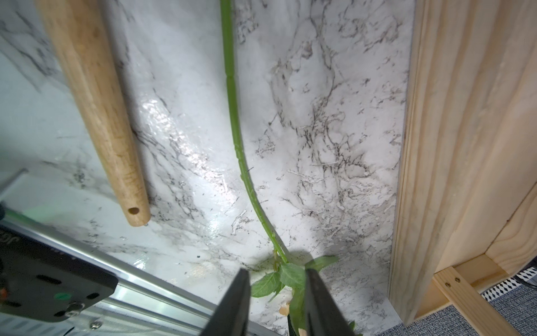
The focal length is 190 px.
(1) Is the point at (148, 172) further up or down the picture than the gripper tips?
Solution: The point at (148, 172) is further up in the picture.
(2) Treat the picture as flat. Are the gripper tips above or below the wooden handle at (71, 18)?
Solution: The gripper tips appear below the wooden handle at (71, 18) in the picture.
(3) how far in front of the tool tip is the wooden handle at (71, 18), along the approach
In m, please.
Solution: The wooden handle at (71, 18): 0.022 m.
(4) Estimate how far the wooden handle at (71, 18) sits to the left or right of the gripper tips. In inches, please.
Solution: Close to 2.9 in to the left.
